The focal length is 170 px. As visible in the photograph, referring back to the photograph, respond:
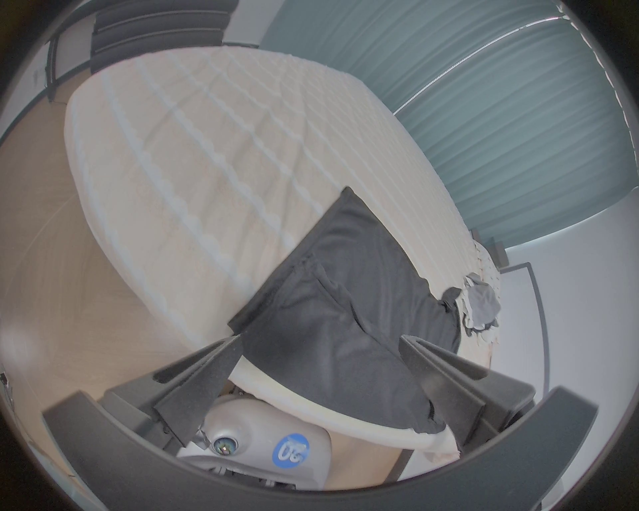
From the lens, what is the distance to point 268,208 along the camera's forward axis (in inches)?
8.22

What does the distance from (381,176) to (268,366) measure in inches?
18.51

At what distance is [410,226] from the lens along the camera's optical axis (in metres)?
0.423

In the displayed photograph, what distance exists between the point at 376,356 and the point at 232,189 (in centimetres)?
30.6

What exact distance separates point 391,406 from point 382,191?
1.472ft

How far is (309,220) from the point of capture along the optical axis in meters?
0.241

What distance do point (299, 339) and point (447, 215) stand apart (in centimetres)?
94.3

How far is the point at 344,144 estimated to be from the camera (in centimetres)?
36.4

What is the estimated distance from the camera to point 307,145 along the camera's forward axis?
0.286m

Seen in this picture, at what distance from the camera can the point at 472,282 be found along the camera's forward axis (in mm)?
615

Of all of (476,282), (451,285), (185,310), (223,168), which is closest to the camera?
(185,310)

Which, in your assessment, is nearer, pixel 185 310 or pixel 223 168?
pixel 185 310

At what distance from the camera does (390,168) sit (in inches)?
18.72

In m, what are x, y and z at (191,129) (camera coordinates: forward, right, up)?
(0.170, -0.174, 0.174)

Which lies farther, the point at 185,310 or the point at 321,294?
the point at 321,294

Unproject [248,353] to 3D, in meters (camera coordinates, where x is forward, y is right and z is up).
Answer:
(0.154, -0.072, -0.099)

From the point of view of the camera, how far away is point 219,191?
6.97 inches

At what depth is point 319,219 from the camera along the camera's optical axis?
0.251 m

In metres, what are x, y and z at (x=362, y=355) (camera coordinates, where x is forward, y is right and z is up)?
(0.221, 0.062, -0.142)

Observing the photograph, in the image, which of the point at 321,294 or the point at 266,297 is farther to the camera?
the point at 321,294

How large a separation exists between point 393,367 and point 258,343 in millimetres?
232

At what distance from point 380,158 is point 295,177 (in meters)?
0.352

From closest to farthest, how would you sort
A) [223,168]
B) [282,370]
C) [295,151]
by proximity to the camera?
[282,370]
[223,168]
[295,151]
